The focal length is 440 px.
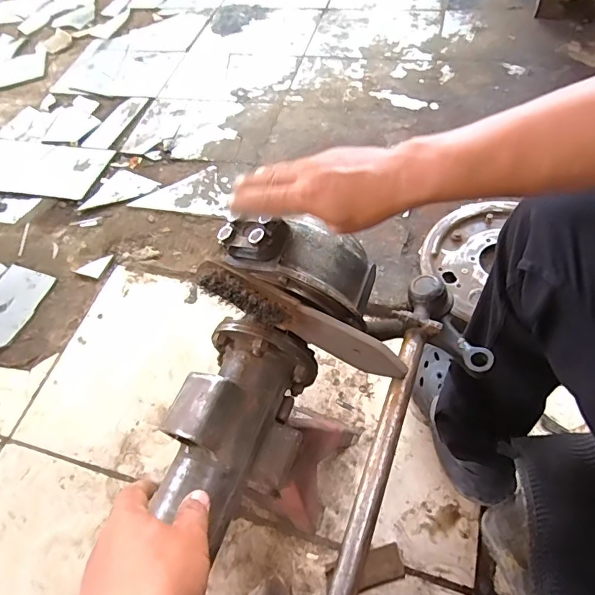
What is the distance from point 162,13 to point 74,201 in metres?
0.862

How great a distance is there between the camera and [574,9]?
4.032 ft

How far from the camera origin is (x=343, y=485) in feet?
2.283

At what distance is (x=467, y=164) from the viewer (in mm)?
320

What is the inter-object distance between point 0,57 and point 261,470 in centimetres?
161.9

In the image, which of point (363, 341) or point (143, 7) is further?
point (143, 7)

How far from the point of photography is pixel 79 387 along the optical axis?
2.693 feet

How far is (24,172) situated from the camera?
1129 mm

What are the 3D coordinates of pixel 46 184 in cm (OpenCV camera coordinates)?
(-62.9, -28.3, 111.0)

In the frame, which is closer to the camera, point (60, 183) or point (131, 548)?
point (131, 548)

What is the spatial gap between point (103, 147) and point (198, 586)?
1164mm

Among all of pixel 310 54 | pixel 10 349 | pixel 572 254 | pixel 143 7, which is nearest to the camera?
pixel 572 254

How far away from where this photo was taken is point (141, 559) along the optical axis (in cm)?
22.9

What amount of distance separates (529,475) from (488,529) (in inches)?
7.47

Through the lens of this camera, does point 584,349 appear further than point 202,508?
Yes

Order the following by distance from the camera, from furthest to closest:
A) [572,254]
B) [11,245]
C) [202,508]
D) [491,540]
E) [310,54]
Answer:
[310,54] → [11,245] → [491,540] → [572,254] → [202,508]

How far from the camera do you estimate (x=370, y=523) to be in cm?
36.0

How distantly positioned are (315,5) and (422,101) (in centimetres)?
60.3

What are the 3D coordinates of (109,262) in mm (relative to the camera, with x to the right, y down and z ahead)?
(-414, -76, 979)

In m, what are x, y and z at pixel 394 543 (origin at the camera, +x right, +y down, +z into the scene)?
(0.141, 0.358, 0.645)

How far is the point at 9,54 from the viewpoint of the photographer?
1423 millimetres

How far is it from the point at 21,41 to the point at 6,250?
895 mm

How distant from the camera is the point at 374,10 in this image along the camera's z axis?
4.649 ft
